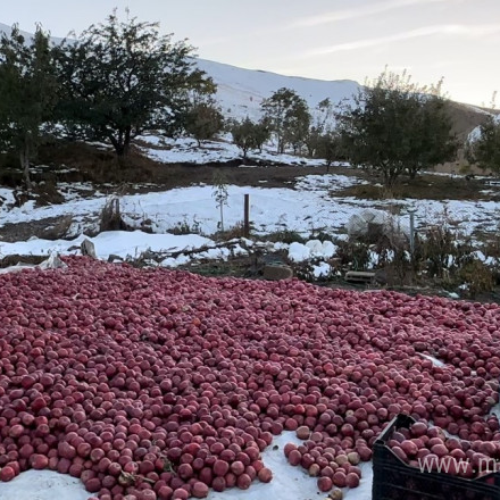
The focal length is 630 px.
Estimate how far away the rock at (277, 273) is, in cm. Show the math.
Edge pixels: (262, 272), (293, 272)
Physical size ≈ 35.9 cm
Apparent size = 293 − 262 = 31 px
Depth = focal length × physical size / apparent size = 630 × 35.9 / 31 = 729.6 cm
